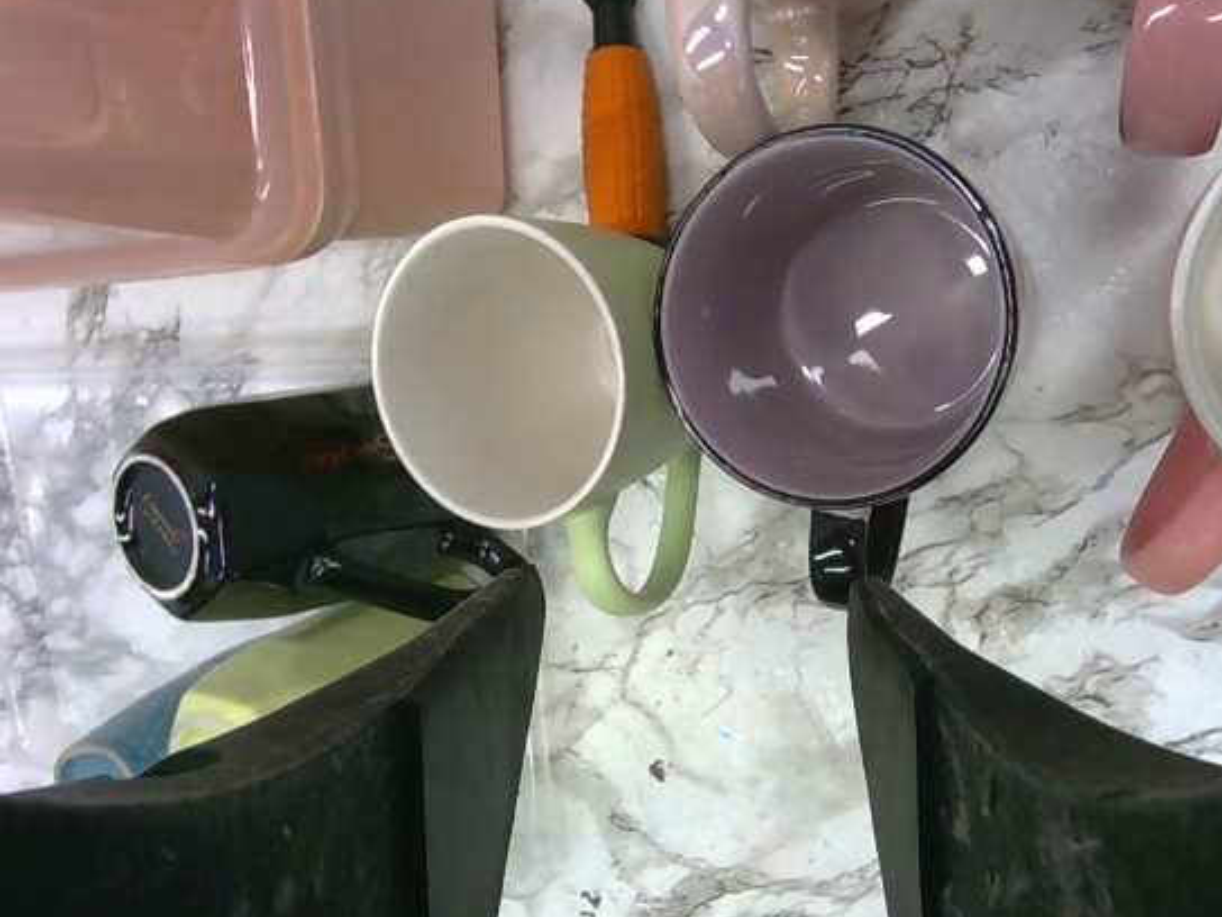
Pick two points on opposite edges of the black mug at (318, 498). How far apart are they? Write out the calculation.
Actual size ≈ 7.4 cm
Endpoints: (318, 392), (318, 605)
Size in pixels = 605 - 392 = 213 px
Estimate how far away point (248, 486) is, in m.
0.27
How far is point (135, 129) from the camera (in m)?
0.20
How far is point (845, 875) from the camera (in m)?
0.34
